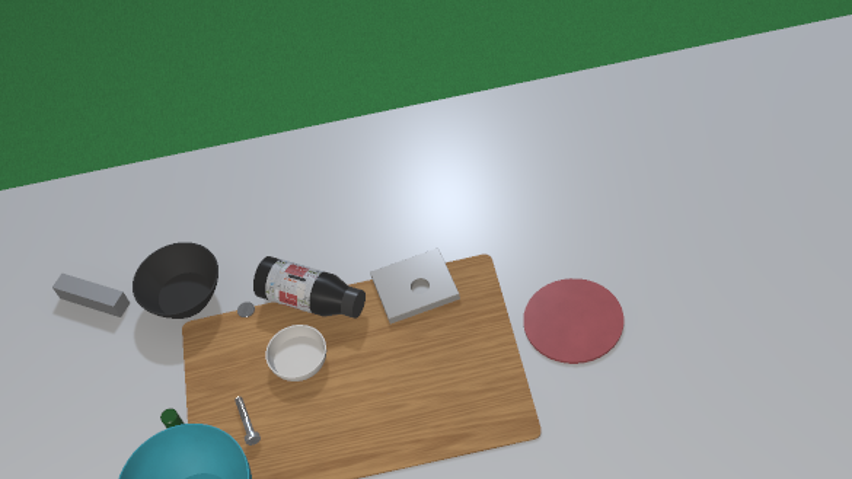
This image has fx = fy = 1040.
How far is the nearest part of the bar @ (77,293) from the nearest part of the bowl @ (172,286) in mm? 21
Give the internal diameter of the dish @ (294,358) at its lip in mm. 59
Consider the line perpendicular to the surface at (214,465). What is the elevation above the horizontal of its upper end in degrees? 48
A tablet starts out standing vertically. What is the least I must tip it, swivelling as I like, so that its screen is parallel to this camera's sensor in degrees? 52
